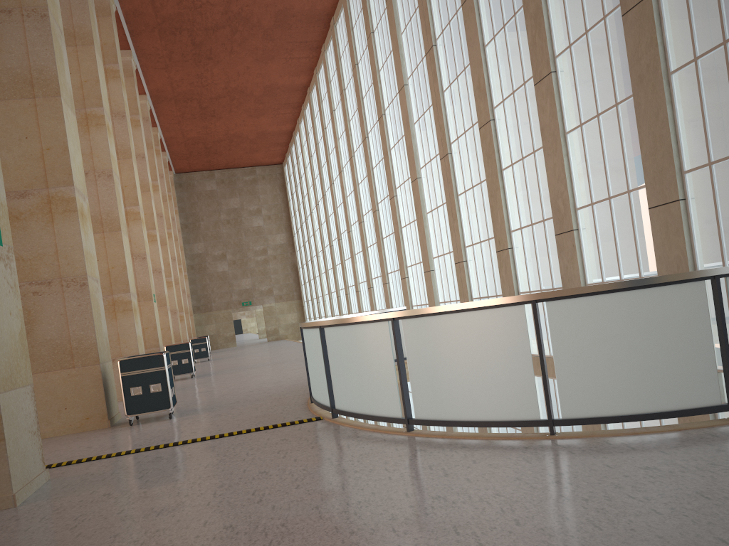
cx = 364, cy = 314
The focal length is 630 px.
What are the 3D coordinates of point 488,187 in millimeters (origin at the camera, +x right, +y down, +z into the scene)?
(3487, -3568, 17685)

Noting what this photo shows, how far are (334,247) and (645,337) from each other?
36.1m

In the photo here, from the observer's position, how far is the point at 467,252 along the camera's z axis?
2023 centimetres

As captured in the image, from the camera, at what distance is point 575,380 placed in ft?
24.7

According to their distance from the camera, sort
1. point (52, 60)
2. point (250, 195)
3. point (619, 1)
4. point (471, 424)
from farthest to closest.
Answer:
point (250, 195)
point (52, 60)
point (619, 1)
point (471, 424)

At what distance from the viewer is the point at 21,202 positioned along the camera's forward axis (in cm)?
1420

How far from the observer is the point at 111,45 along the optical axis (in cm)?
2718

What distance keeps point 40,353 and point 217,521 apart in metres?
9.99

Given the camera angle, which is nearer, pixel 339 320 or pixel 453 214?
pixel 339 320

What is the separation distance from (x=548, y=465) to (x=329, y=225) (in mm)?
37343

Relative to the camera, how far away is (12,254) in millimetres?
9332

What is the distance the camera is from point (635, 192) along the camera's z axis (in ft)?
39.0

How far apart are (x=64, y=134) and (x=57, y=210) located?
1.76 m

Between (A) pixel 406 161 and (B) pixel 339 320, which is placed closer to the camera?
(B) pixel 339 320

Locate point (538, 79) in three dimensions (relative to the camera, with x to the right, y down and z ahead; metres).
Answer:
(3.97, -5.35, 14.36)

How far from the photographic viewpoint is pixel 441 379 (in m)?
8.56

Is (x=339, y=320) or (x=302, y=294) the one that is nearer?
(x=339, y=320)

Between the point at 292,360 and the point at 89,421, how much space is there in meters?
14.6

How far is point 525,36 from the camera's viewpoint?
1492 cm

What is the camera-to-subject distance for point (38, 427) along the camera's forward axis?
9364 mm

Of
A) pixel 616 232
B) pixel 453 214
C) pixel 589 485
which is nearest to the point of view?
pixel 589 485

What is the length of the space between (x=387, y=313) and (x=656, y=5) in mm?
7062

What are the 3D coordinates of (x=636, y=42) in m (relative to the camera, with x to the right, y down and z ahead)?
(4.78, -4.78, 11.06)
